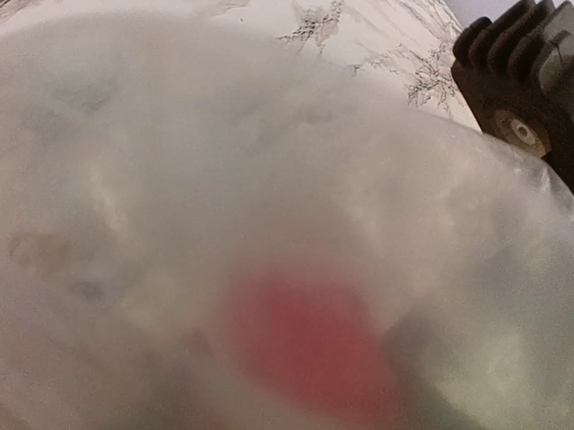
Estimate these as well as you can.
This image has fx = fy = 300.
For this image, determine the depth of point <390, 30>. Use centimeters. 24.5cm
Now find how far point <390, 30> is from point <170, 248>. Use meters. 0.278m
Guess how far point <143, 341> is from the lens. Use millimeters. 99mm
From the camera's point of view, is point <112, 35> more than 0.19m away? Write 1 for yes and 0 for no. 0
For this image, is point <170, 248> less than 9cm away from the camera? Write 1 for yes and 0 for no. 0
